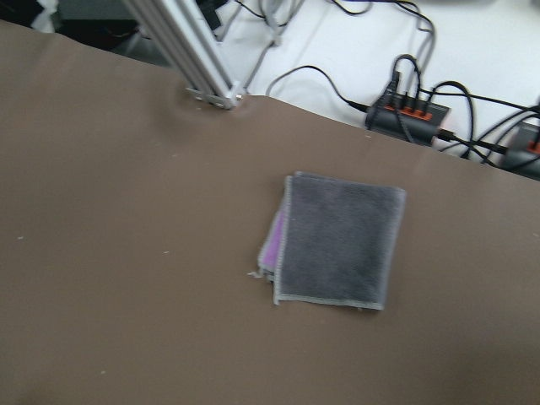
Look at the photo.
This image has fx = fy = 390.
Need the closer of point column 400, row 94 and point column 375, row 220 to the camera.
Point column 375, row 220, by the look of it.
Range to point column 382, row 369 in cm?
It's roughly 33.6 cm from the lens.
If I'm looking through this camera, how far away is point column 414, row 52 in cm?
Its depth is about 50.0 cm.
